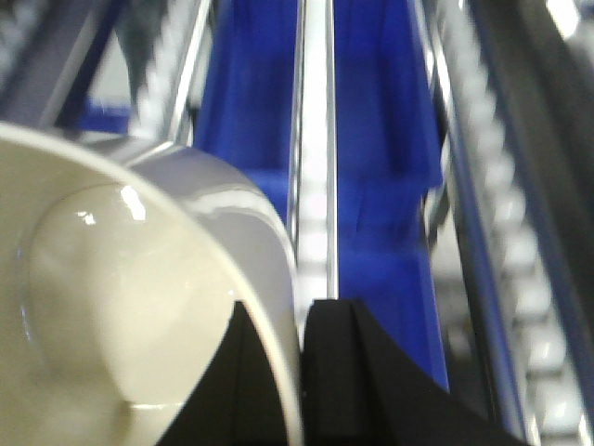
(1) What's the distance from my viewpoint to the point at (385, 428)? No need to be exact. Tell me briefly.
Solution: Depth: 3 inches.
(2) Tell which is farther away: the point at (176, 212) or the point at (393, 42). Tell me briefly.
Solution: The farther one is the point at (393, 42).
(3) between the point at (12, 258) and the point at (511, 97) which is further from camera
Tell me briefly.
Solution: The point at (511, 97).
(4) Looking at this photo, what's the depth of the point at (152, 386)? No need to be exact. Tell me briefly.
Solution: Its depth is about 6 inches.
(5) I want to know how far the point at (23, 192) is from the camera. No need to be exact. Tell me briefly.
Solution: 6 inches, roughly.
(6) Could you tell me how far apart the point at (12, 258) and the point at (385, 428) really are? No need to be exact. Tell me briefly.
Solution: That's roughly 5 inches.
(7) Give me the direct distance from the point at (23, 192) to the point at (393, 42). No need to be exact. Tell me briefly.
Solution: Estimated: 34 inches.
